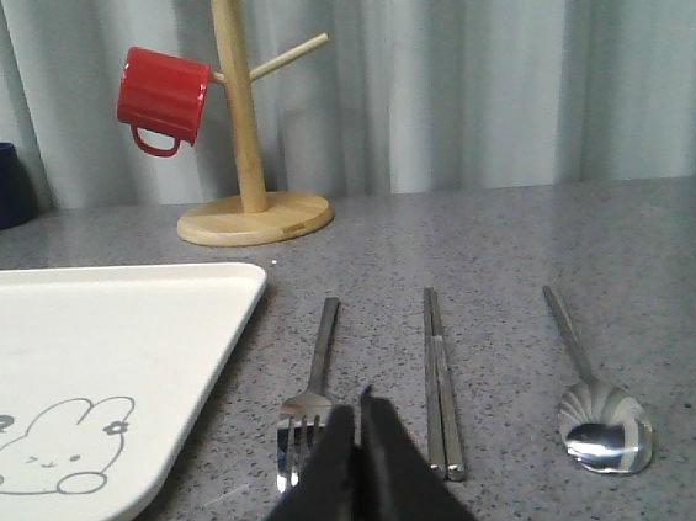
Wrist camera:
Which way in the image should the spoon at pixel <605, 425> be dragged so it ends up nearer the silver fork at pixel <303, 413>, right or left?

left

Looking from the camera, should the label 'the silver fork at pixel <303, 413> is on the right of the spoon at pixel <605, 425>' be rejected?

yes

